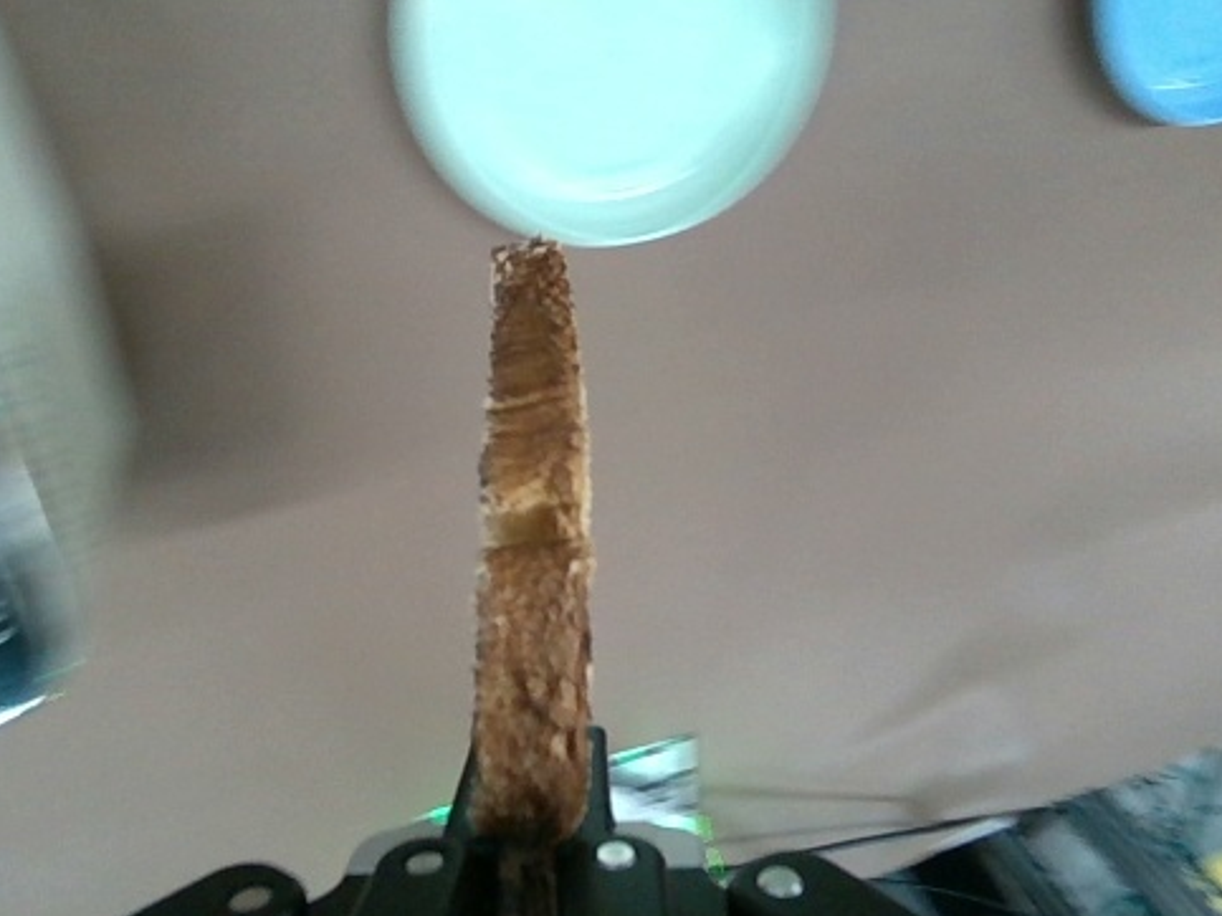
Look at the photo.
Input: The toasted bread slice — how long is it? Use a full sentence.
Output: The maximum extent of the toasted bread slice is roughly 92 millimetres.
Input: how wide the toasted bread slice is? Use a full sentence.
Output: A gripper closing on the toasted bread slice needs an opening of about 15 millimetres.
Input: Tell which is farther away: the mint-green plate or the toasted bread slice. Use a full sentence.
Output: Looking at the mint-green plate and the toasted bread slice, the one further back is the mint-green plate.
